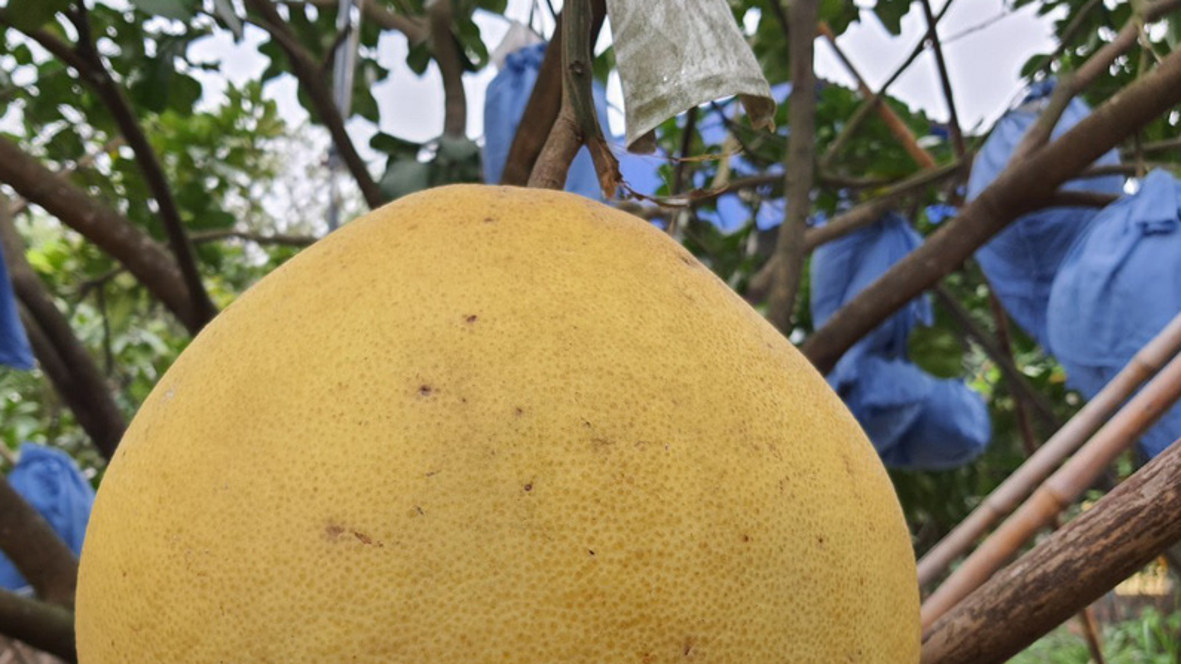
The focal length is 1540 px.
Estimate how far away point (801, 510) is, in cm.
54.1
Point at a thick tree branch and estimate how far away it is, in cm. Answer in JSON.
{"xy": [112, 103], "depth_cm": 96.4}
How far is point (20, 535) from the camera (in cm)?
88.4
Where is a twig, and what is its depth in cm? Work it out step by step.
Pixel: (146, 165)
Edge pixels: (77, 8), (211, 317)
Size in pixels = √((211 - 77)² + (317 - 8)²) = 337 px
Real size ≈ 22.3 cm
Depth = focal length × real size / size in pixels = 1540 × 22.3 / 337 = 101.9 cm
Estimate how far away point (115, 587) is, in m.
0.553
